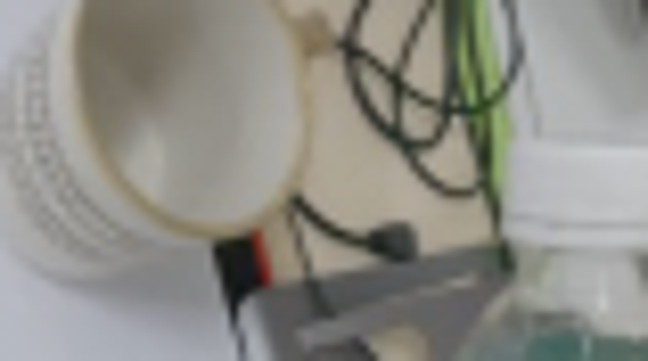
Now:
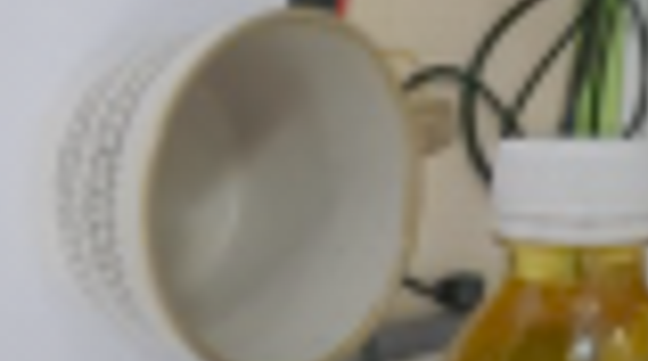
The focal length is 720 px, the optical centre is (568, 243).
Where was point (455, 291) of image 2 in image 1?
[386, 241]
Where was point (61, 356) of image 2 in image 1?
[26, 323]
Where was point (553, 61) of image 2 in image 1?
[424, 23]
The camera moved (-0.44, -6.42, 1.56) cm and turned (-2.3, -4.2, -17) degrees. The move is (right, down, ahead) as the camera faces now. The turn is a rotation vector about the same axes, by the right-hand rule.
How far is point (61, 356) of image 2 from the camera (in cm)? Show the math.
Match in image 1: (26, 323)
Lens distortion: too large to triangulate
Depth by eye ≈ 17.1 cm
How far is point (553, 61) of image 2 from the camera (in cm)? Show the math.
Match in image 1: (424, 23)
Lens distortion: too large to triangulate
Depth by eye ≈ 43.2 cm
